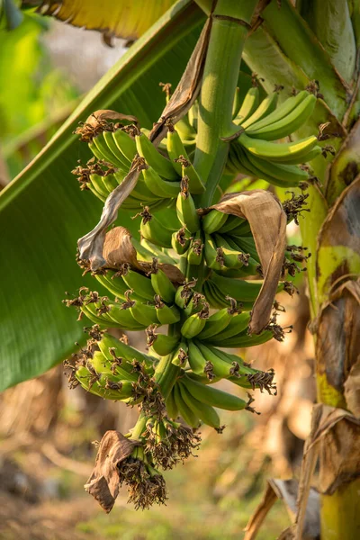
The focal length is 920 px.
How far from the camera would you say the banana bunch at (x=269, y=130) is? A rough figure will do.
6 feet
